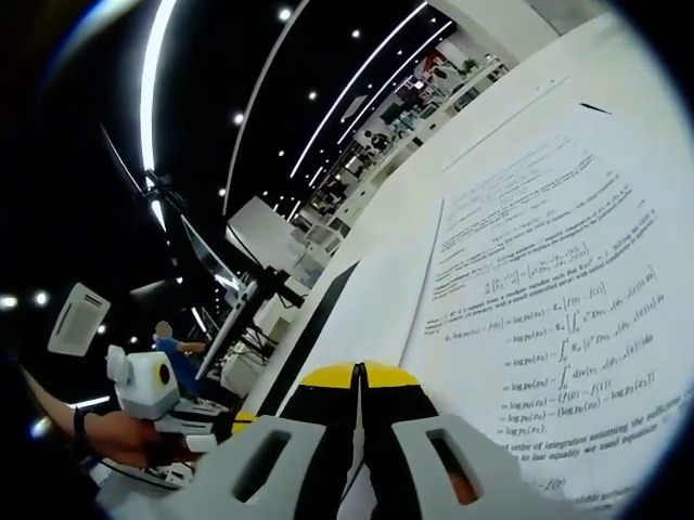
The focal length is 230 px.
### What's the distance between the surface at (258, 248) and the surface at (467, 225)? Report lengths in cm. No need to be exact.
455

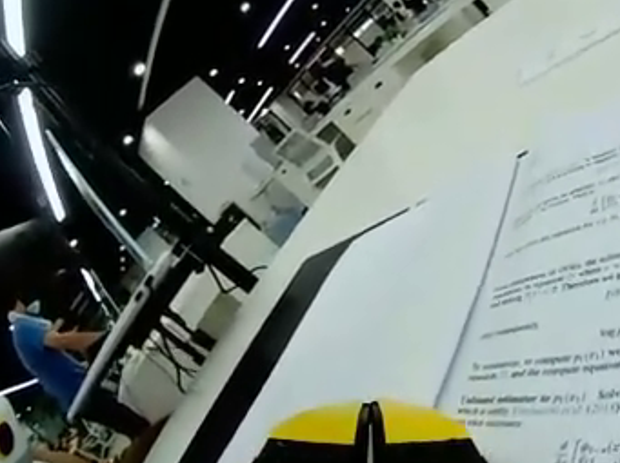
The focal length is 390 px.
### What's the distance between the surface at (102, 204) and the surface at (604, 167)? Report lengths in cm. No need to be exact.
50

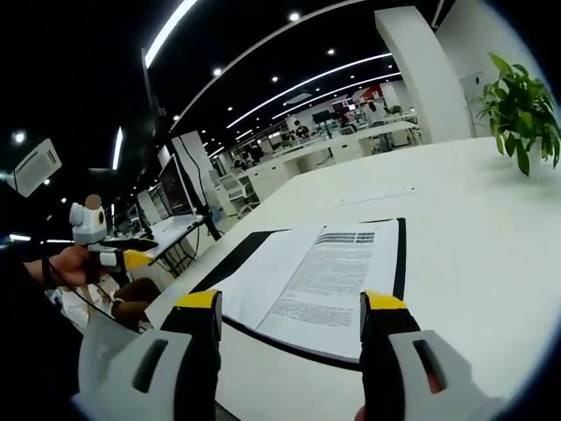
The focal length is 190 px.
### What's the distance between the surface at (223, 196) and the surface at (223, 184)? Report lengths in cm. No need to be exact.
26

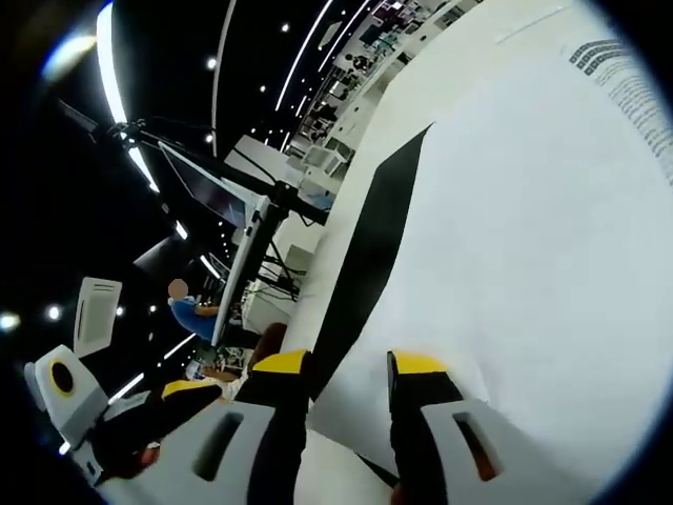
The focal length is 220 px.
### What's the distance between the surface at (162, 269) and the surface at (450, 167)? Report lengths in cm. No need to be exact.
165

